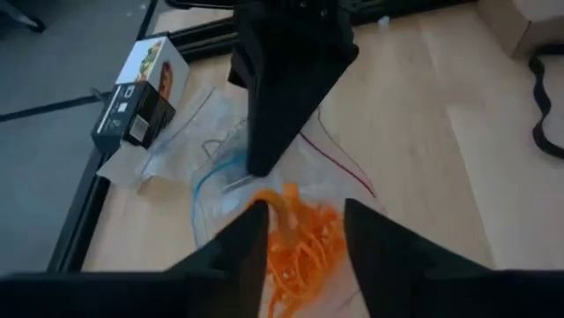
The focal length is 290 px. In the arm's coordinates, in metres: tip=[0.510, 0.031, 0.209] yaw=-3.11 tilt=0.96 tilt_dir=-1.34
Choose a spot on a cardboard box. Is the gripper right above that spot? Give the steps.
Cardboard box: pixel (523, 21)
Where the gripper would land: (353, 292)
Gap right in the image: about 0.220 m
Gap up in the image: about 0.250 m
Image right, in the arm's axes = (cos(yaw), sin(yaw)) = (cos(-3.11), sin(-3.11)) = (-1.000, -0.032)
Image up, in the arm's axes = (-sin(yaw), cos(yaw)) = (0.032, -1.000)
Move = gap right * image right + gap up * image up = 0.220 * (-1.000, -0.032) + 0.250 * (0.032, -1.000) = (-0.212, -0.257) m
New position = tip + move = (0.510, 0.031) + (-0.212, -0.257) = (0.298, -0.226) m
Distance to move = sqrt((-0.212)^2 + (-0.257)^2) = 0.333 m
Lined up (within 0.02 m)? 0.333 >= 0.02, so no
